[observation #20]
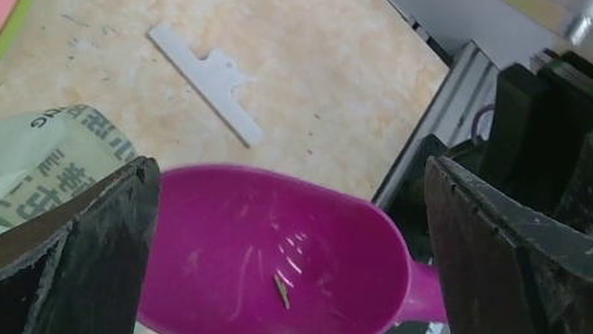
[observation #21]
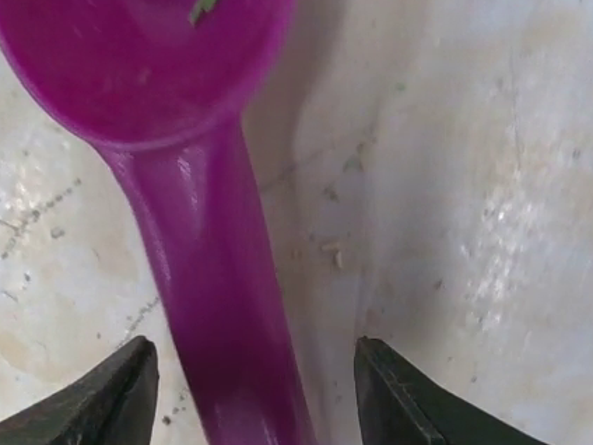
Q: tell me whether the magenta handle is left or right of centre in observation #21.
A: Left
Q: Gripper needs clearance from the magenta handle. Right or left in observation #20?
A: Left
